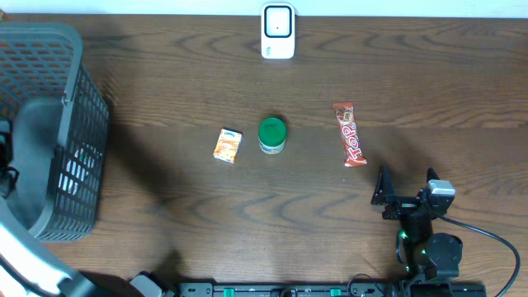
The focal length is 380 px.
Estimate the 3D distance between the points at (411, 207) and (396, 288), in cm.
15.6
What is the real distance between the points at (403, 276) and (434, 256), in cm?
14.2
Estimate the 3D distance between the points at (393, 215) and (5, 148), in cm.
68.5
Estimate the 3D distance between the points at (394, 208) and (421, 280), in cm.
13.0
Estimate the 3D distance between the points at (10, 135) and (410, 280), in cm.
71.1
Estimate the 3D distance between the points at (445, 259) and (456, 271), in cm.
2.2
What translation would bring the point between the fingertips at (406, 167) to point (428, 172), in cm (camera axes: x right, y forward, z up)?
4.7, 0.4, -1.0
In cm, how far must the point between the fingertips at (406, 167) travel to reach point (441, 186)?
7.4
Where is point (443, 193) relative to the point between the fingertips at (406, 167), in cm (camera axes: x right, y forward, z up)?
5.4, -4.6, -4.6
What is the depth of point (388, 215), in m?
0.720
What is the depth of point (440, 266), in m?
0.582
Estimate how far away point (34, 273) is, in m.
0.397
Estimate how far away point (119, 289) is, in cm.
44.4
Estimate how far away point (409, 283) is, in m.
0.648
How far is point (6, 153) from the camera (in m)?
0.605
